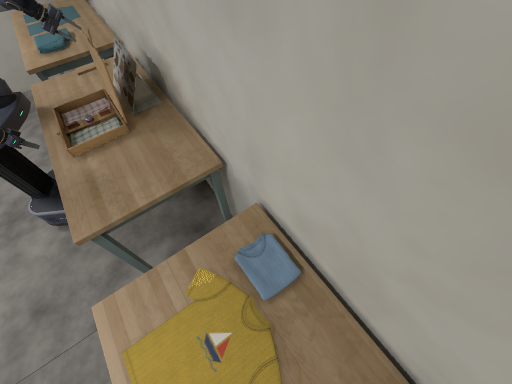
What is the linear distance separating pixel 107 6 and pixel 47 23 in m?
0.95

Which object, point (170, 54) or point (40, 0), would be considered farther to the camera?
point (40, 0)

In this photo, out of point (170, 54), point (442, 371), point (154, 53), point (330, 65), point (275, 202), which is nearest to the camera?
point (330, 65)

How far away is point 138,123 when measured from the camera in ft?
4.69

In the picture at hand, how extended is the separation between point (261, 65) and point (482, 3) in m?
0.40

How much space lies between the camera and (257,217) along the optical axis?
103.6cm

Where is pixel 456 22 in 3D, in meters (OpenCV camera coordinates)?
(0.195, -0.165, 0.232)

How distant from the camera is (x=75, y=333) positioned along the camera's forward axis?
1.55 metres

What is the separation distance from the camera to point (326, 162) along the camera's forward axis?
52.3 cm

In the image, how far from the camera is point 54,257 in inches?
72.66

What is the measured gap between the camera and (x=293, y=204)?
79.4 cm

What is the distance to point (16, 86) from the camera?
3.09m

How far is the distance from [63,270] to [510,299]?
7.700ft

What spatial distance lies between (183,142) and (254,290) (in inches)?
34.26

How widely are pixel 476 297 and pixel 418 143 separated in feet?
0.89

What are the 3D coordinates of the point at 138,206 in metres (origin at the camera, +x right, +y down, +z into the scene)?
(-0.541, 0.067, 1.100)

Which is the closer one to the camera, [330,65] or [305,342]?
[330,65]

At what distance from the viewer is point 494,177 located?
273 millimetres

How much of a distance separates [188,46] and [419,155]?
0.84 metres

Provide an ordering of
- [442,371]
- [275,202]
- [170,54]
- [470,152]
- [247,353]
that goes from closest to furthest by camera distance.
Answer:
[470,152]
[442,371]
[247,353]
[275,202]
[170,54]

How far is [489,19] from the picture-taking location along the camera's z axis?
0.699ft

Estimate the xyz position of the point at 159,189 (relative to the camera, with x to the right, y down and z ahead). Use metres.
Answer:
(-0.464, -0.012, 1.148)

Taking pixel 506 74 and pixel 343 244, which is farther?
pixel 343 244
